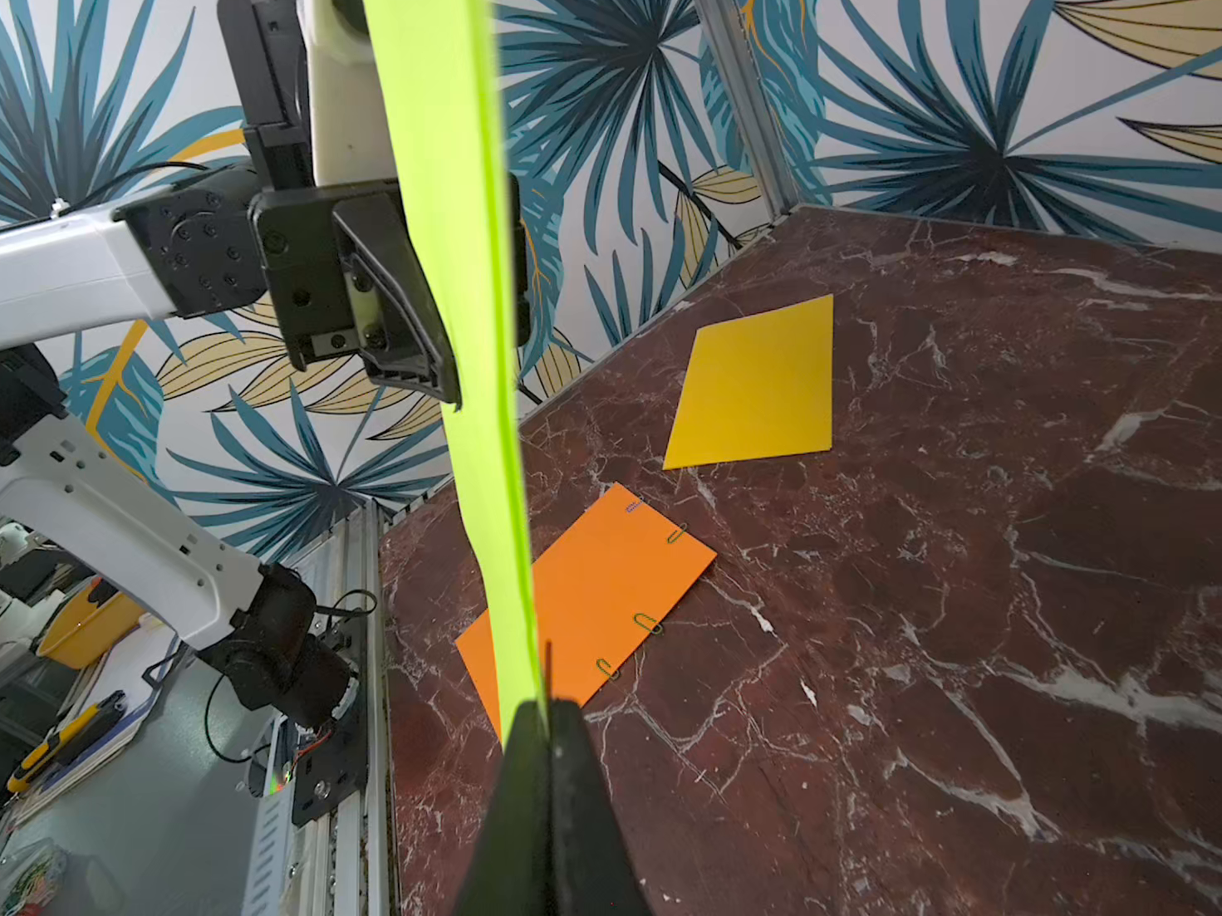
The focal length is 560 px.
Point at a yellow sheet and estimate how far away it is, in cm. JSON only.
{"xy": [759, 394], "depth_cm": 54.2}
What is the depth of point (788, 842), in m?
0.291
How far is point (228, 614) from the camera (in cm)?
44.1
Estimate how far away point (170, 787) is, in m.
0.591
